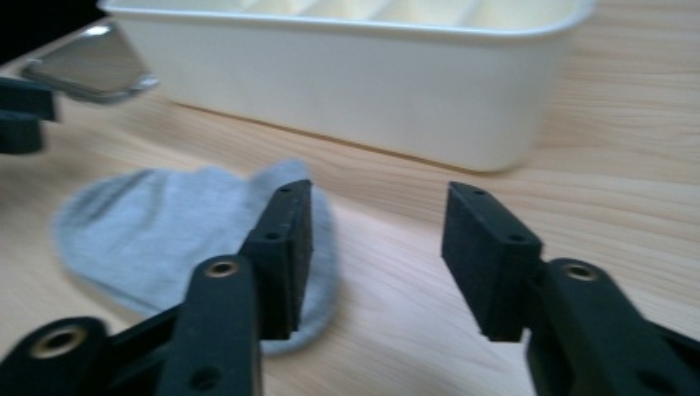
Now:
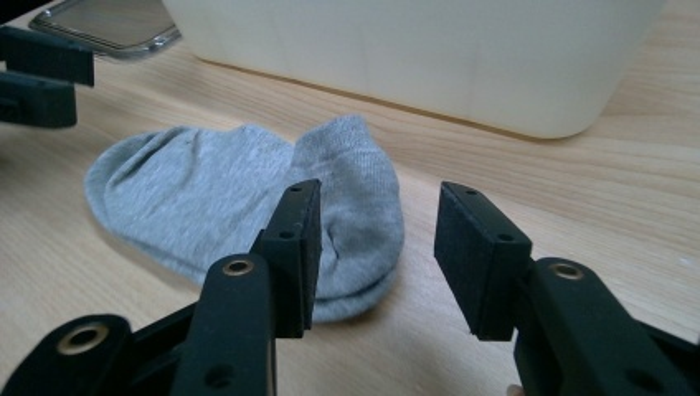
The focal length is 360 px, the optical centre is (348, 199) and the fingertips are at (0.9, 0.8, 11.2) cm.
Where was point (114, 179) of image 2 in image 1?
[81, 221]
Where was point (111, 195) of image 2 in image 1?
[76, 237]
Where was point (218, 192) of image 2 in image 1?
[176, 231]
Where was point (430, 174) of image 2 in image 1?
[378, 208]
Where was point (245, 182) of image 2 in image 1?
[201, 221]
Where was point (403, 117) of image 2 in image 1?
[356, 154]
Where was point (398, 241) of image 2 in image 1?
[334, 277]
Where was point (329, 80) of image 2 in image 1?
[288, 120]
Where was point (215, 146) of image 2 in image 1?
[179, 187]
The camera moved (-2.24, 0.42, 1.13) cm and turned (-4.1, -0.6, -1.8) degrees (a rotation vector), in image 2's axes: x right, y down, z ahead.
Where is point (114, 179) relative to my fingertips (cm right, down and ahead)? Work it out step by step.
Same point in image 1: (81, 221)
Lens distortion: small
Without the rotation = (81, 221) rotated by (4.1, 0.6, 1.8) degrees = (87, 187)
Disparity in x = 87 − 114 = -27 px
Pixels from centre = 87 − 348 = -261 px
Depth = (focal length × move right − pixels from centre × move ahead) ÷ disparity = (360 × (-2.24) − (-261) × 1.13) ÷ (-27) = (-806.4 − (-294.93)) ÷ (-27) = -511.47 ÷ (-27) = 18.9 cm
Right of the camera = (x − centre x) × depth ÷ focal length = (114 − 348) × 18.9 ÷ 360 = -12.3 cm
Down from the camera = (y − centre y) × depth ÷ focal length = (179 − 199) × 18.9 ÷ 360 = -1.1 cm
Offset = (right, down, depth) − fingertips = (-12.3, -1.1, 18.9) − (0.9, 0.8, 11.2) = (-13.2, -1.9, 7.7) cm
Between the fingers? no
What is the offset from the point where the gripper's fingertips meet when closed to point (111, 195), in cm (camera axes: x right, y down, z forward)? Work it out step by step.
Same point in image 1: (76, 237)
Lens distortion: small
Without the rotation = (76, 237) rotated by (4.1, 0.6, 1.8) degrees = (82, 203)
Disparity in x = 82 − 111 = -29 px
Pixels from centre = 82 − 348 = -266 px
Depth = (focal length × move right − pixels from centre × move ahead) ÷ disparity = (360 × (-2.24) − (-266) × 1.13) ÷ (-29) = (-806.4 − (-300.58)) ÷ (-29) = -505.82 ÷ (-29) = 17.4 cm
Right of the camera = (x − centre x) × depth ÷ focal length = (111 − 348) × 17.4 ÷ 360 = -11.5 cm
Down from the camera = (y − centre y) × depth ÷ focal length = (195 − 199) × 17.4 ÷ 360 = -0.2 cm
Offset = (right, down, depth) − fingertips = (-11.5, -0.2, 17.4) − (0.9, 0.8, 11.2) = (-12.4, -1.0, 6.2) cm
Between the fingers? no
